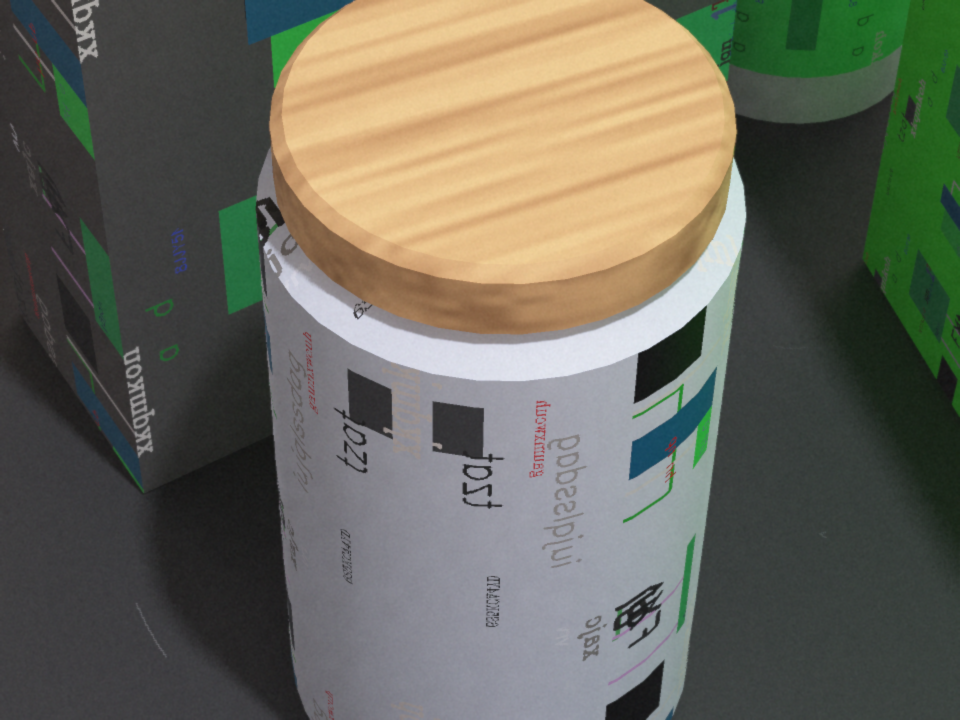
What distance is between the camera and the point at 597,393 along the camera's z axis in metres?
0.373

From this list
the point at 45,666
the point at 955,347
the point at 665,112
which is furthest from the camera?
the point at 955,347

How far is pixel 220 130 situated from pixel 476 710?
119 millimetres

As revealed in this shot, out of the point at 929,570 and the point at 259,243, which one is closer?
the point at 259,243

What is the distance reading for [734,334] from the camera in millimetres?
552

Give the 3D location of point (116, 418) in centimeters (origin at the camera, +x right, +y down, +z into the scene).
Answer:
(-7.7, 1.2, 51.2)

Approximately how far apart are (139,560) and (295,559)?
0.079 meters

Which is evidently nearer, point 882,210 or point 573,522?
point 573,522

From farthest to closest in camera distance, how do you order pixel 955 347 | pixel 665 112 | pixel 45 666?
1. pixel 955 347
2. pixel 45 666
3. pixel 665 112

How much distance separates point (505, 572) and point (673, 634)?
0.057m

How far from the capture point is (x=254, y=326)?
502 millimetres

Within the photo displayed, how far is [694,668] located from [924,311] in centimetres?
10.4

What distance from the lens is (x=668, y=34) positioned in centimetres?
39.0

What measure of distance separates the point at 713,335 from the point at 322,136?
7.0cm

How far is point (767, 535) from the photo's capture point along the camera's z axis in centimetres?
51.3

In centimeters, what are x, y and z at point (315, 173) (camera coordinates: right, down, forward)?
(-2.5, -2.8, 36.8)

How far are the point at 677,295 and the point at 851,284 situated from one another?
196 millimetres

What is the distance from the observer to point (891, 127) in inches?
21.00

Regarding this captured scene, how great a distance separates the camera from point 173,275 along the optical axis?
47.7 centimetres

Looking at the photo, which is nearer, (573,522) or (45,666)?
(573,522)

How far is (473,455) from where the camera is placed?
380mm

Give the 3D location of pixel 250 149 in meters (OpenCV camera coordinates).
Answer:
(-0.044, -0.040, 0.466)

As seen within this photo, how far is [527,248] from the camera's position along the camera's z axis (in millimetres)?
358
